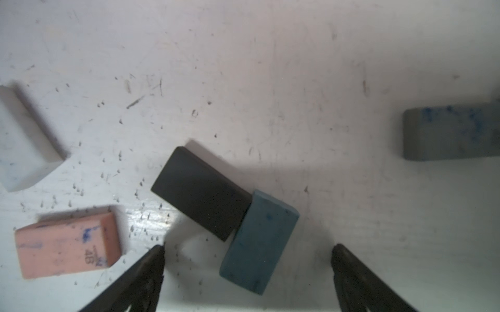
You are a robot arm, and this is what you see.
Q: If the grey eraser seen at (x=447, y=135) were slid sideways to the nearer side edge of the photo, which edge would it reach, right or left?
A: Right.
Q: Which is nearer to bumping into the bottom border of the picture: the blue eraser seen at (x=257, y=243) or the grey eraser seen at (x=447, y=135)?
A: The blue eraser.
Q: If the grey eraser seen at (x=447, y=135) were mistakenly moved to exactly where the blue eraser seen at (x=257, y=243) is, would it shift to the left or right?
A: Left.
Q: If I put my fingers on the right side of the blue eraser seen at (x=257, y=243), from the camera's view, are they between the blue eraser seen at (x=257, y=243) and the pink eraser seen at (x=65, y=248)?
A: No.
